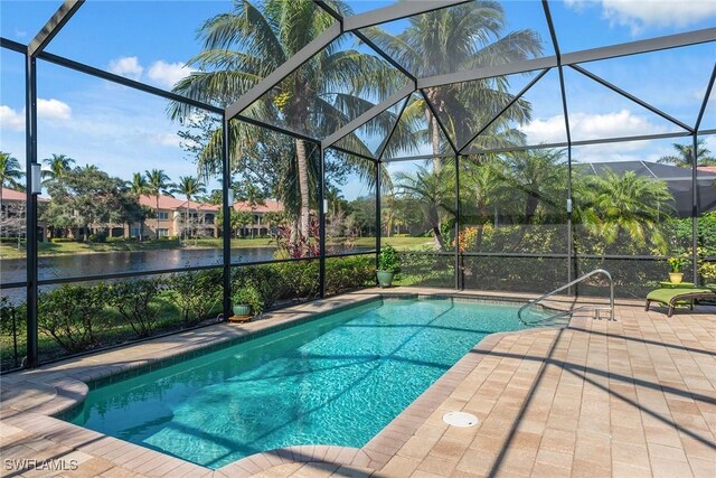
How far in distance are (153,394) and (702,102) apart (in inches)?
376

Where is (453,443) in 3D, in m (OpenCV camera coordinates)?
(0.65, 1.40, 2.98)

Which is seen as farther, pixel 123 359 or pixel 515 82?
pixel 515 82

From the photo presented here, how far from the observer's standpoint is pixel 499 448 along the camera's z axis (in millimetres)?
2908

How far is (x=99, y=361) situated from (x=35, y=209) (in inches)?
71.2

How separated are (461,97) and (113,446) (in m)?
8.76

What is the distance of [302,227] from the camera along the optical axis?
1155 cm

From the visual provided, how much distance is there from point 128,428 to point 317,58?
10.6 meters

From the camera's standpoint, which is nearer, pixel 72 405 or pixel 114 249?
pixel 72 405

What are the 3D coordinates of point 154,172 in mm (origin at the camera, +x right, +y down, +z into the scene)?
(-5266, -1712, 11320)

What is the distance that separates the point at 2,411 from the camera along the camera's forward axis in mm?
3539

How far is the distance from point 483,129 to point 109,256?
7.47 meters

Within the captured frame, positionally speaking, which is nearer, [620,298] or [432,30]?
[432,30]

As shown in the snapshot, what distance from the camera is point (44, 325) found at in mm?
5086

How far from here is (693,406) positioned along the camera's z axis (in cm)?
357

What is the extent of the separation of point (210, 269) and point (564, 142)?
7895 mm

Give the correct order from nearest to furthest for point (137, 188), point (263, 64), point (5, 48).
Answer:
1. point (5, 48)
2. point (137, 188)
3. point (263, 64)

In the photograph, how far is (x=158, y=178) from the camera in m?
11.1

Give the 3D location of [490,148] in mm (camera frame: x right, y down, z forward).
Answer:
(3319, -2269, 10930)

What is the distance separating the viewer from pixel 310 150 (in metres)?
12.4

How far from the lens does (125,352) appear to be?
5402 mm

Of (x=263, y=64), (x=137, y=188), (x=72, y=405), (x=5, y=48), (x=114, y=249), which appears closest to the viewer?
(x=72, y=405)

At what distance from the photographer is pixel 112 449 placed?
9.71 ft
